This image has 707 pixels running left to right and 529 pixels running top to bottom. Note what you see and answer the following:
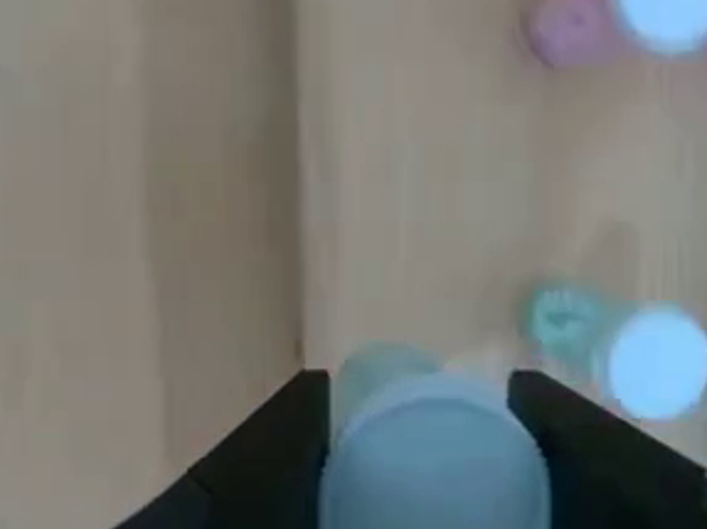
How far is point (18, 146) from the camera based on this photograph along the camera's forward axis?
25.7 centimetres

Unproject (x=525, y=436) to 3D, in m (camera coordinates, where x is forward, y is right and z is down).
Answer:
(0.084, 0.018, 0.018)

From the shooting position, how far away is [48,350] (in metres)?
0.27

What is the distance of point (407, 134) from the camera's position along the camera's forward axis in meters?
0.23

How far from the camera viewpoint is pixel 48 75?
0.839ft

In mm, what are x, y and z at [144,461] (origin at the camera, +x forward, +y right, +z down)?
(277, -73, 69)

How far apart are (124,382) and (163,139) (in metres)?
0.08

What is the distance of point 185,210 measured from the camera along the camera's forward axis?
10.55 inches

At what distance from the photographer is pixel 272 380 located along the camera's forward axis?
0.918 feet

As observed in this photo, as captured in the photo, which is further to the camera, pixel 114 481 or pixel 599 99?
pixel 114 481

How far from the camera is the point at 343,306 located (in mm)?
235

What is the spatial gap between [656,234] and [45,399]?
0.21 meters

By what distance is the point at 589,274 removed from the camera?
246 mm

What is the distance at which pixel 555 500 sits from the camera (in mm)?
83

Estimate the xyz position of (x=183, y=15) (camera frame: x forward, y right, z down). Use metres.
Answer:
(0.260, -0.055, -0.081)

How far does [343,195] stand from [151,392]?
10.2 cm

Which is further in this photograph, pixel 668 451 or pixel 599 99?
pixel 599 99

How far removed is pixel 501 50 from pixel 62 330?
0.17 meters

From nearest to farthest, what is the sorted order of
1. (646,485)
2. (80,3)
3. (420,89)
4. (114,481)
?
(646,485) → (420,89) → (80,3) → (114,481)

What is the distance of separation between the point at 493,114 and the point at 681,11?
68 millimetres

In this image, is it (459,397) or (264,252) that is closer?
(459,397)

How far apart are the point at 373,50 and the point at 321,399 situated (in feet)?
0.50

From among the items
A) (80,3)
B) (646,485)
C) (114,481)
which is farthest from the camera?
(114,481)
